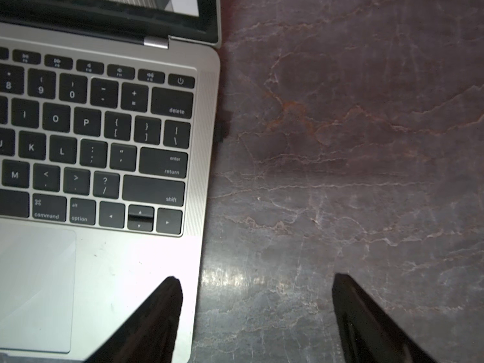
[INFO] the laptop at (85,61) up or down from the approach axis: Up.
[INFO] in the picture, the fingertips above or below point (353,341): Above.
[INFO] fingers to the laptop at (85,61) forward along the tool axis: 3.4 in.
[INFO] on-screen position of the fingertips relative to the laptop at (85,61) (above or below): Below.
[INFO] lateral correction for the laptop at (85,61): Left.
